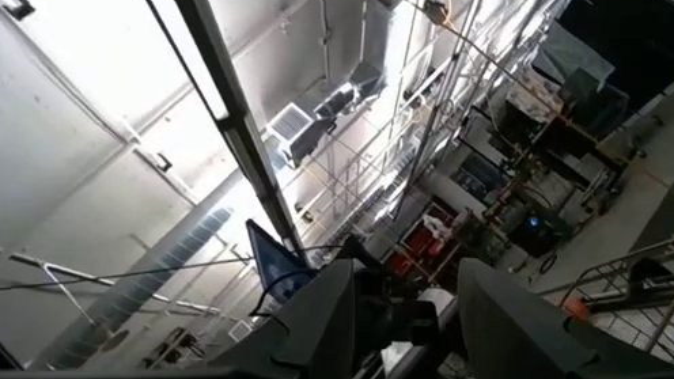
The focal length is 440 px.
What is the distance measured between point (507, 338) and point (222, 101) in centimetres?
242.6

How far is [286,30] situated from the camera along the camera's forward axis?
3.459 meters

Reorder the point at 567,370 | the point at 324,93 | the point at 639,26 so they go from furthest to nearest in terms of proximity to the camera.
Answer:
the point at 639,26 > the point at 324,93 > the point at 567,370

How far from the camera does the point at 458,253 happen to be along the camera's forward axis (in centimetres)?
513.7

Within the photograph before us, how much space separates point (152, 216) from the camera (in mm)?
3842

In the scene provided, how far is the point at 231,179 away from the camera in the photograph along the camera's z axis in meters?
3.771

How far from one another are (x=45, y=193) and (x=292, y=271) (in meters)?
2.432

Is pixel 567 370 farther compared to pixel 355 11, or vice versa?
pixel 355 11

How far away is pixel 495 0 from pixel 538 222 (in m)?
2.567

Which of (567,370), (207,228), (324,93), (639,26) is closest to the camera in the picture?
(567,370)

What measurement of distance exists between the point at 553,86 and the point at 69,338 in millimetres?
5448

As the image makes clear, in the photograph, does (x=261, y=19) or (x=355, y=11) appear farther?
(x=355, y=11)

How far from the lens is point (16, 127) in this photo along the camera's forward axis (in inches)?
99.86

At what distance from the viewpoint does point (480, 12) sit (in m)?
4.953

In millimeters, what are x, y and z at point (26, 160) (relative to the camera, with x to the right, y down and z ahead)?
(-1812, -164, 2690)

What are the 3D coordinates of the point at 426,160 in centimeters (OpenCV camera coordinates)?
(110.1, -34.9, 537.9)

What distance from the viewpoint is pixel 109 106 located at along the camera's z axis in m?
2.868

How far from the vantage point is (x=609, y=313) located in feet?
2.201

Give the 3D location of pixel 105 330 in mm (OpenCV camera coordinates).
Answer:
(-1736, 1064, 3368)

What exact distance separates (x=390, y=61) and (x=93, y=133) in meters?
2.803

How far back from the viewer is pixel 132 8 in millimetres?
2588

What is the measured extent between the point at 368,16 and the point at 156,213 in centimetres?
261.4

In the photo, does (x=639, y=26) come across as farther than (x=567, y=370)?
Yes
